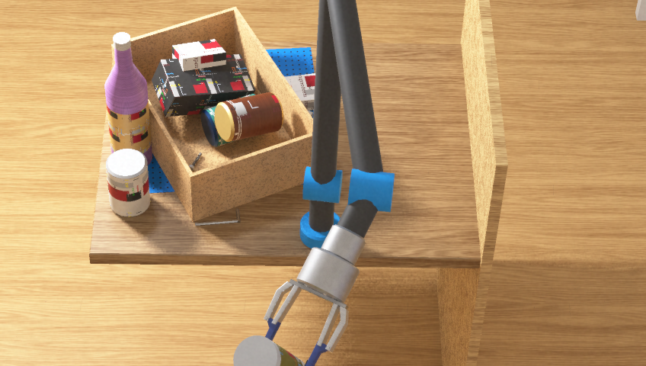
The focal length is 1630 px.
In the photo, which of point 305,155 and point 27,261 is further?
point 27,261

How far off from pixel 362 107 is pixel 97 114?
1.789 meters

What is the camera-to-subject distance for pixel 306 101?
10.295 ft

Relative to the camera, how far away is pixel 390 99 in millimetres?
3185

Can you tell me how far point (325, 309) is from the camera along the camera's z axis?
145.71 inches

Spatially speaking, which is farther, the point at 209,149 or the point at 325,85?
the point at 209,149

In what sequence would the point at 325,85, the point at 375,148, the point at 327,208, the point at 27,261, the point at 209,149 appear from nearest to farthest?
1. the point at 375,148
2. the point at 325,85
3. the point at 327,208
4. the point at 209,149
5. the point at 27,261

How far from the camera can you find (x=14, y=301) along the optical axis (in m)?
3.693

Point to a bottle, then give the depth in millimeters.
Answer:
[127, 102], 2904 millimeters

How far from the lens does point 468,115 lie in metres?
3.154

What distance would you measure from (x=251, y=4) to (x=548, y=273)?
117.3 cm

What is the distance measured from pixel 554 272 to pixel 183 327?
87.2 centimetres

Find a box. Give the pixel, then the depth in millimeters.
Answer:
(199,55), 3063 millimeters

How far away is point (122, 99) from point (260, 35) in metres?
1.457

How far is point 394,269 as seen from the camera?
12.420 ft

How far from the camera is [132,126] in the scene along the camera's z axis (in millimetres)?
2949

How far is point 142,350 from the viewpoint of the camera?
142.10 inches

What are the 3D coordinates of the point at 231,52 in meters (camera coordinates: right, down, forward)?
(-0.184, -0.260, 3.250)

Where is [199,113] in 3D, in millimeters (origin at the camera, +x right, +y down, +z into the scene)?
(-239, -133, 3139)
